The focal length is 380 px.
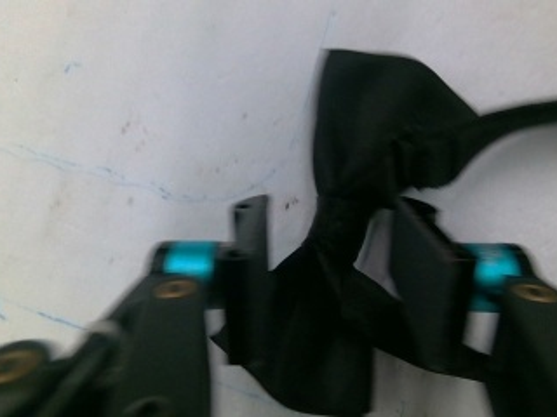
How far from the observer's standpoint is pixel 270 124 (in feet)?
0.411

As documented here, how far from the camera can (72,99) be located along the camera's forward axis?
14.5 cm

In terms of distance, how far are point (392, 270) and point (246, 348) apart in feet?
0.129

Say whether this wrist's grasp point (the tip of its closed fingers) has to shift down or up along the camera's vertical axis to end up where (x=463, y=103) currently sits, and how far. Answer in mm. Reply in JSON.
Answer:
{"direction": "up", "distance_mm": 33}

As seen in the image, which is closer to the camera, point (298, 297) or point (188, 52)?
point (298, 297)

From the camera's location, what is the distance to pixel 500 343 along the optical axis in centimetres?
6.5

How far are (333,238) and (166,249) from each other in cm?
3.9

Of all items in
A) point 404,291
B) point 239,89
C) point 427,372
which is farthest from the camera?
point 239,89

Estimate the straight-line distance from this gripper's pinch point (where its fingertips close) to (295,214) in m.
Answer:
0.013

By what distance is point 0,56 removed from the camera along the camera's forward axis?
0.155 meters

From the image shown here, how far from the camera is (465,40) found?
11.3 centimetres

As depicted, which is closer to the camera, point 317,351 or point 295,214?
point 317,351

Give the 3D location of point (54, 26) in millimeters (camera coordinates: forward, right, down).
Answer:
(150, -87, -71)

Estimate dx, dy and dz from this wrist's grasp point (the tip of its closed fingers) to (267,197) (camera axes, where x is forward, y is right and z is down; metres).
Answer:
(0.009, -0.018, -0.011)

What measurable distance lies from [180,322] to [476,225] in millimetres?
88

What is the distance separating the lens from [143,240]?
0.132 metres

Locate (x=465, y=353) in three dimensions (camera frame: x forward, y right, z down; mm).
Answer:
(77, 39, 30)

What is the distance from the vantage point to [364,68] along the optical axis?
3.72 inches

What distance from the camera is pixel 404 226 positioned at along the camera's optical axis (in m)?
0.084

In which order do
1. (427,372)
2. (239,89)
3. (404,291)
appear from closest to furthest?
(404,291), (427,372), (239,89)

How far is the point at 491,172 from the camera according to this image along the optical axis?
0.354 feet

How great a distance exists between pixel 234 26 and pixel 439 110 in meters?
0.080

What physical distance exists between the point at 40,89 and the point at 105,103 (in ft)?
0.098

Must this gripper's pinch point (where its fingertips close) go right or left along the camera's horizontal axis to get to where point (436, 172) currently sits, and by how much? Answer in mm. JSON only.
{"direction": "right", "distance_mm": 22}

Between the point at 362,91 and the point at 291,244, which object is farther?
the point at 291,244

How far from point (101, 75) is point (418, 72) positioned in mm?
114

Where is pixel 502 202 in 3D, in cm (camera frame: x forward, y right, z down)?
(10.6, 6.5, -0.2)
